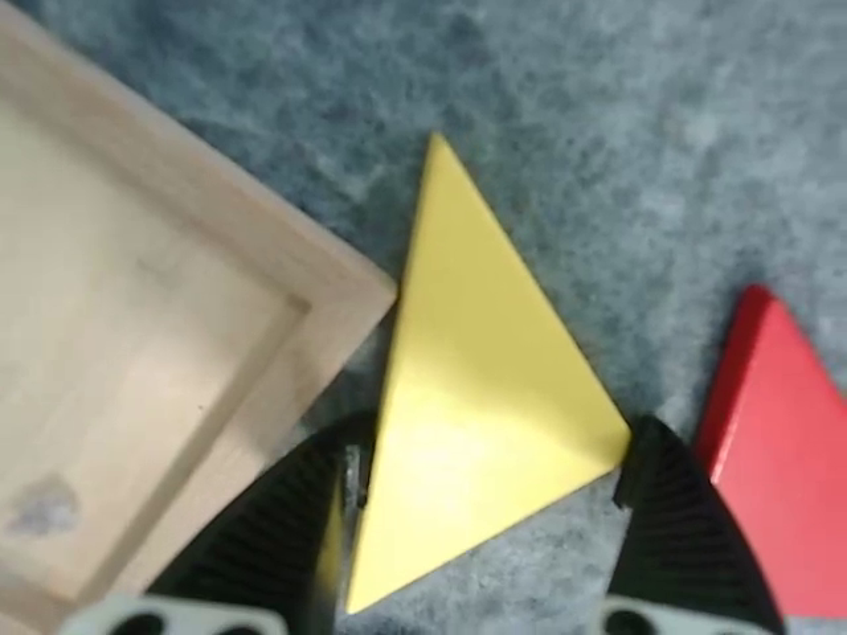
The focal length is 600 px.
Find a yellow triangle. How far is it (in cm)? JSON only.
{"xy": [498, 420], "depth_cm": 10.6}
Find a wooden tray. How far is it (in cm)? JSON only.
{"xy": [180, 311], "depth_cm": 10.8}
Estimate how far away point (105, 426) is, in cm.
11.8
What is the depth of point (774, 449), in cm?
10.8
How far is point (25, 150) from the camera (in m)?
0.097
